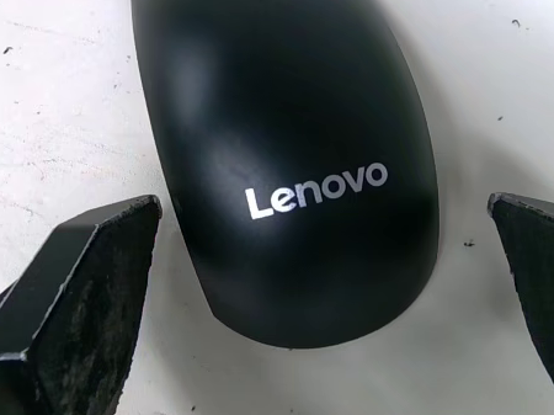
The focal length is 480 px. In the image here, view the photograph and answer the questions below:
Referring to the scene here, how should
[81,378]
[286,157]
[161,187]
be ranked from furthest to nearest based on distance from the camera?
[161,187] > [286,157] > [81,378]

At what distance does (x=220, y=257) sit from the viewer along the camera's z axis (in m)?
0.091

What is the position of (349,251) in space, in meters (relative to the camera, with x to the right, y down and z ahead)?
(0.013, 0.008, 0.088)

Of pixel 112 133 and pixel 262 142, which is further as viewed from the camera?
pixel 112 133

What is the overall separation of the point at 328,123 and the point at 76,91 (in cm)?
6.6

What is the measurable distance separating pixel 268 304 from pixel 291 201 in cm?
2.0

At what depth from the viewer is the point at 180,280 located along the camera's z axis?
0.103 metres

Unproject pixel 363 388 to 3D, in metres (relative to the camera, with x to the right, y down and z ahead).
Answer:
(0.017, 0.035, 0.094)

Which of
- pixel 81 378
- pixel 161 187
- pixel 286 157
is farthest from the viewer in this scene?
pixel 161 187

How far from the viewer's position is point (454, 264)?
102mm

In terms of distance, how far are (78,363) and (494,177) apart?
9.2cm

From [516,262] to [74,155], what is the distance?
0.098 metres

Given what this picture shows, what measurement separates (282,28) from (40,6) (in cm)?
7.3

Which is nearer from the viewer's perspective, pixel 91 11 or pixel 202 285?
pixel 202 285

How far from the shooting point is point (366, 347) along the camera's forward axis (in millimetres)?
97

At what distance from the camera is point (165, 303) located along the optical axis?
0.100 m

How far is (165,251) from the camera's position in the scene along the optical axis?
0.343 ft

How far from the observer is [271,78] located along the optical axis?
9.4cm

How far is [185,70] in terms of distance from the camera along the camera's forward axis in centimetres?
9.9

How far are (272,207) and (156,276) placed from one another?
3.2 cm

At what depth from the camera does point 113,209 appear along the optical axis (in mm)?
88

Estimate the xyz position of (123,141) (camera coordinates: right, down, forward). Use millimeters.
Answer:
(-36, -16, 113)

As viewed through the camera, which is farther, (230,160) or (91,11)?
(91,11)
